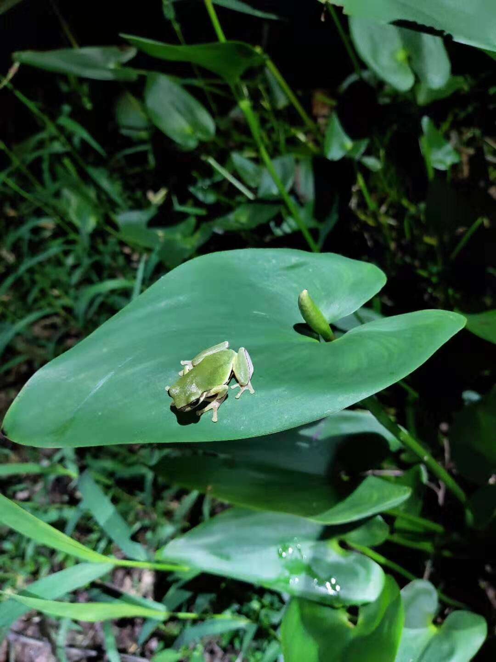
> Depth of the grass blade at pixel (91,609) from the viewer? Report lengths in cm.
approx. 33.0 cm
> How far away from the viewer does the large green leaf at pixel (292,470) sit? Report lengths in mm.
approx. 384 mm
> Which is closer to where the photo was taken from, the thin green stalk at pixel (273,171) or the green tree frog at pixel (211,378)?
the green tree frog
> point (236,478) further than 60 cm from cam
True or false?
false
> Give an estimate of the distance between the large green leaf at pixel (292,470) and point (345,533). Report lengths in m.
approx. 0.038 m
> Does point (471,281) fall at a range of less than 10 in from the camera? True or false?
false
